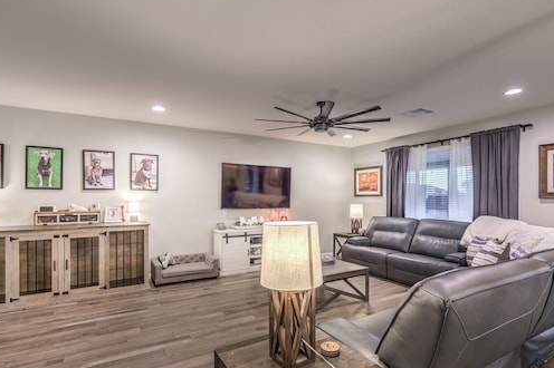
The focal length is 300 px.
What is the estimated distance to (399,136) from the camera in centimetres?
578

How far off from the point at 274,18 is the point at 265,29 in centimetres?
15

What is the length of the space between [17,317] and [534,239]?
5.90 meters

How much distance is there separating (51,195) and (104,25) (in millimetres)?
3178

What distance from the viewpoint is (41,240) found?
3829 millimetres

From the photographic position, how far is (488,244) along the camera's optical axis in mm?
3582

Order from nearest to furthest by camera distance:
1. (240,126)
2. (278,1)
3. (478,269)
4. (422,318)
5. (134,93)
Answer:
(422,318)
(478,269)
(278,1)
(134,93)
(240,126)

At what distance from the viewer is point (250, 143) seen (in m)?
5.83

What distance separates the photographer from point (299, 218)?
6.30 metres

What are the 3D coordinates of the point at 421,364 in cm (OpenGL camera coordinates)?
(63, -78, -122)

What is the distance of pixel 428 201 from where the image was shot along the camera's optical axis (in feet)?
17.3

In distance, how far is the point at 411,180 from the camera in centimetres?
554

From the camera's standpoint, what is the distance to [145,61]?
111 inches

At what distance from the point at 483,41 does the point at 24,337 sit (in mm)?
4766

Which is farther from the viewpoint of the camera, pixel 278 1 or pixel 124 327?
pixel 124 327

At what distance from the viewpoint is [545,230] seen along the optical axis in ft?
10.9

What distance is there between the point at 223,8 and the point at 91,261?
371cm

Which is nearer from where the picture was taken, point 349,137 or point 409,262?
point 409,262

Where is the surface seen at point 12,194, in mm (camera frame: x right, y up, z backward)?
(-3563, -161, -4190)

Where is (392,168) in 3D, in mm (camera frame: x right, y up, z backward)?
(2280, 279, -5786)

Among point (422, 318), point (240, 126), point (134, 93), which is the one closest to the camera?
point (422, 318)

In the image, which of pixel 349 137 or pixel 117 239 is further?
pixel 349 137

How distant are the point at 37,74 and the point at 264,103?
233 centimetres
